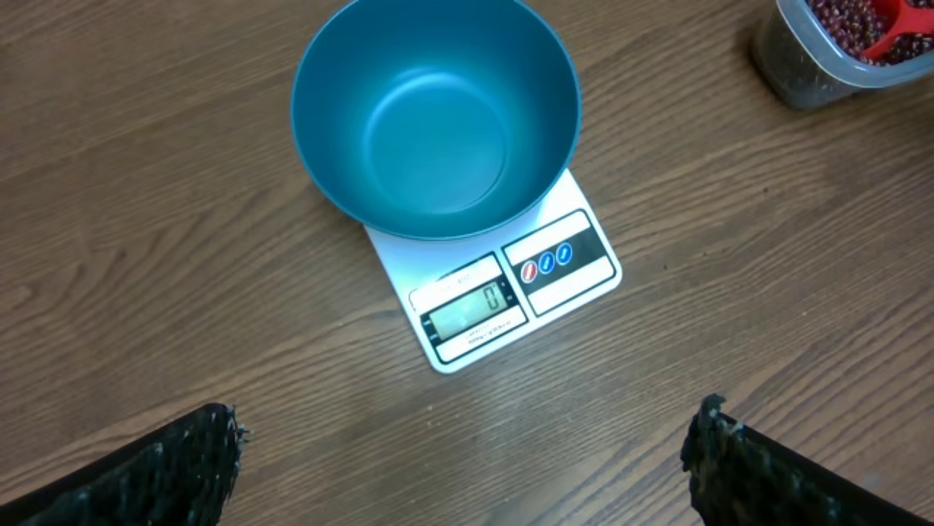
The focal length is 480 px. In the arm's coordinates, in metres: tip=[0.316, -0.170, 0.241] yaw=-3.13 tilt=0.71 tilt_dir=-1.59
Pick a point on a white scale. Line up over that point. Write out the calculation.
White scale: pixel (488, 285)
Where the gripper would land: (456, 398)
Gap right in the image ≈ 0.021 m
Gap up in the image ≈ 0.077 m
Image right, in the arm's axes = (cos(yaw), sin(yaw)) = (cos(-3.13), sin(-3.13)) = (-1.000, -0.012)
Image up, in the arm's axes = (-sin(yaw), cos(yaw)) = (0.012, -1.000)
Move = gap right × image right + gap up × image up = 0.021 × (-1.000, -0.012) + 0.077 × (0.012, -1.000) = (-0.020, -0.077) m
Goal = tip + move = (0.316, -0.170) + (-0.020, -0.077) = (0.296, -0.247) m
Length of the move = √((-0.020)² + (-0.077)²) = 0.080 m
Already lined up (within 0.02 m)? 0.080 ≥ 0.02, so no
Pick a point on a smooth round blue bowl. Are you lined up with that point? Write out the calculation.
Smooth round blue bowl: pixel (435, 92)
Where the gripper would land: (456, 398)
Gap right in the image ≈ -0.020 m
Gap up in the image ≈ 0.214 m
Image right, in the arm's axes = (cos(yaw), sin(yaw)) = (cos(-3.13), sin(-3.13)) = (-1.000, -0.012)
Image up, in the arm's axes = (-sin(yaw), cos(yaw)) = (0.012, -1.000)
Move = gap right × image right + gap up × image up = -0.020 × (-1.000, -0.012) + 0.214 × (0.012, -1.000) = (0.023, -0.214) m
Goal = tip + move = (0.316, -0.170) + (0.023, -0.214) = (0.339, -0.384) m
Length of the move = √(0.023² + (-0.214)²) = 0.215 m
Lined up (within 0.02 m)? 0.215 ≥ 0.02, so no
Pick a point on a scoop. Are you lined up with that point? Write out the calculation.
Scoop: pixel (902, 27)
Where the gripper would land: (456, 398)
Gap right in the image ≈ 0.316 m
Gap up in the image ≈ 0.261 m
Image right, in the arm's axes = (cos(yaw), sin(yaw)) = (cos(-3.13), sin(-3.13)) = (-1.000, -0.012)
Image up, in the arm's axes = (-sin(yaw), cos(yaw)) = (0.012, -1.000)
Move = gap right × image right + gap up × image up = 0.316 × (-1.000, -0.012) + 0.261 × (0.012, -1.000) = (-0.313, -0.265) m
Goal = tip + move = (0.316, -0.170) + (-0.313, -0.265) = (0.003, -0.435) m
Length of the move = √((-0.313)² + (-0.265)²) = 0.410 m
Lined up (within 0.02 m)? 0.410 ≥ 0.02, so no
